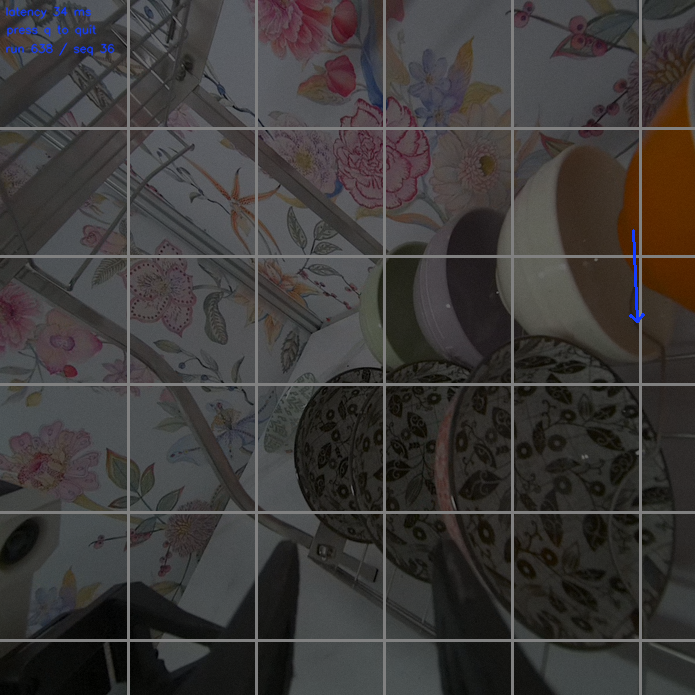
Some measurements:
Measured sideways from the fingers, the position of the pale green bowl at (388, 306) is 2.4cm to the right.
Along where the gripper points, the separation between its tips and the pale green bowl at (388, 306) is 22.4cm.
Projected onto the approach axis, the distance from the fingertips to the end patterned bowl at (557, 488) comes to 8.6cm.
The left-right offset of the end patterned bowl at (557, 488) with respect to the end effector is 10.3cm to the right.
